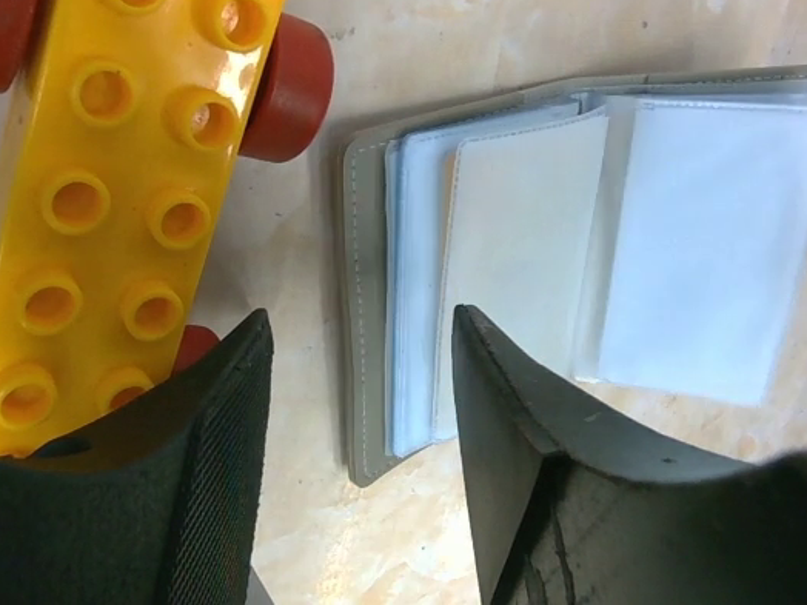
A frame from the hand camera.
How far does the grey card holder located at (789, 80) lie from the point of view of this shot?
about 184 millimeters
Where is the grey card holder left-right relative to the gripper fingers, and how far?
right 118 millimeters
